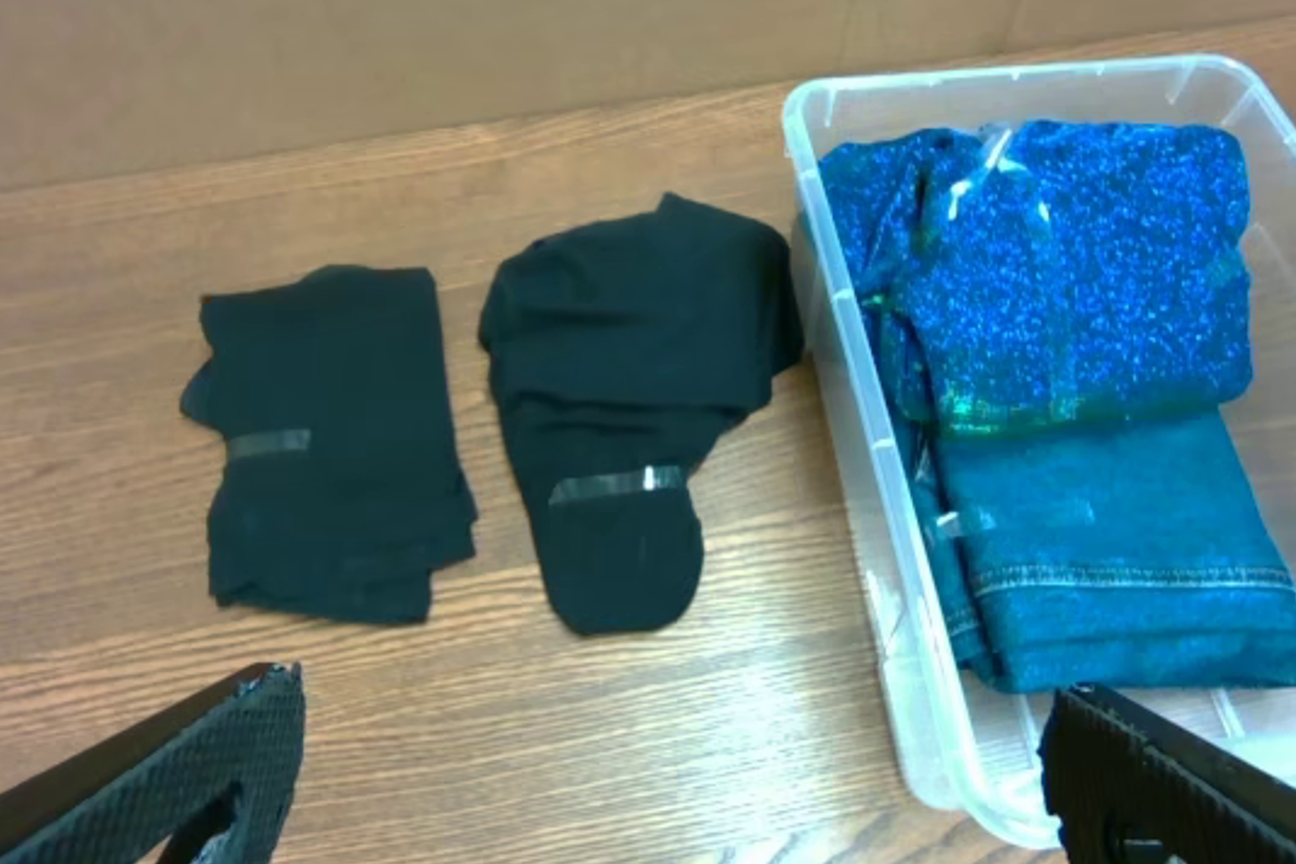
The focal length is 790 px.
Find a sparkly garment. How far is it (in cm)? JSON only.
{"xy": [1042, 236], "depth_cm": 38.5}
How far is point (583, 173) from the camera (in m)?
0.597
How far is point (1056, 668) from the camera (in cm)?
36.1
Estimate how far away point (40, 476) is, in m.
0.471
